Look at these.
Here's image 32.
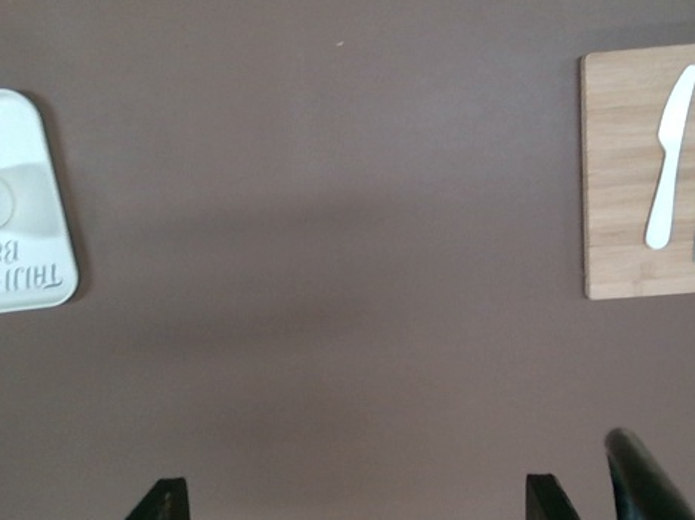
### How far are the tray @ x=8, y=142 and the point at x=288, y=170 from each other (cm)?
28.4

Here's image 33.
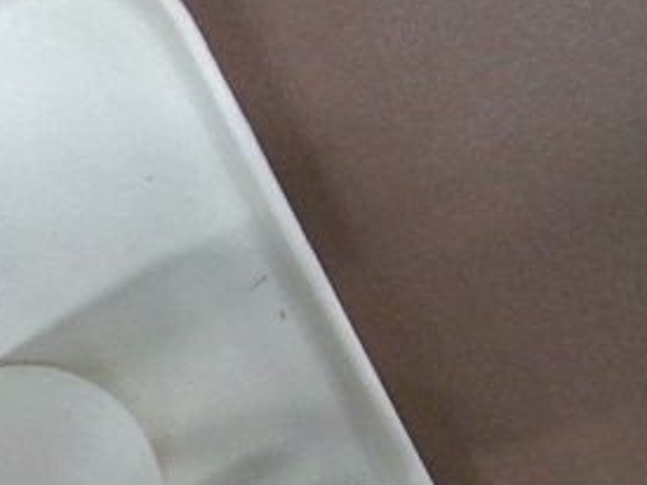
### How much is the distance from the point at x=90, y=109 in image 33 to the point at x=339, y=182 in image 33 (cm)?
5.4

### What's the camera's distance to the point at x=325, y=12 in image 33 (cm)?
18.5

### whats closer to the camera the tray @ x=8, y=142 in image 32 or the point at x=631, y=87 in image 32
point at x=631, y=87 in image 32

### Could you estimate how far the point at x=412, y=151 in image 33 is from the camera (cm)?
19.0

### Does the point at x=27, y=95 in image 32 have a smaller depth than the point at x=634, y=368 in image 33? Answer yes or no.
no

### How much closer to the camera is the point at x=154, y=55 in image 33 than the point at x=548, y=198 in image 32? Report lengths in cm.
37.3

